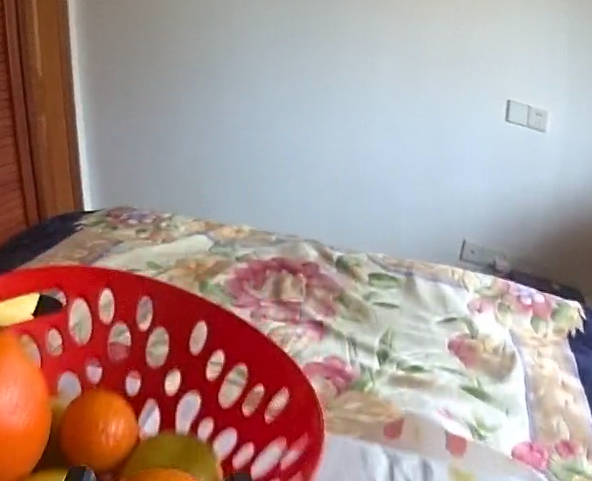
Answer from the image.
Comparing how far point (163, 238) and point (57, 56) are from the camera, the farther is point (57, 56).
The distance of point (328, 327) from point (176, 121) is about 1.42 m.
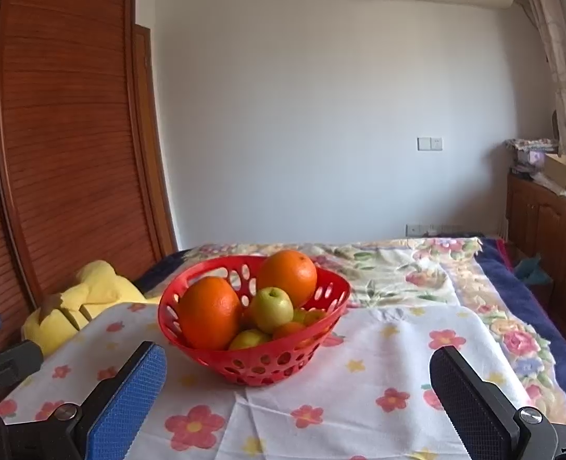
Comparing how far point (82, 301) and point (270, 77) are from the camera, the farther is point (270, 77).
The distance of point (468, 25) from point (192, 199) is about 2.40 m.
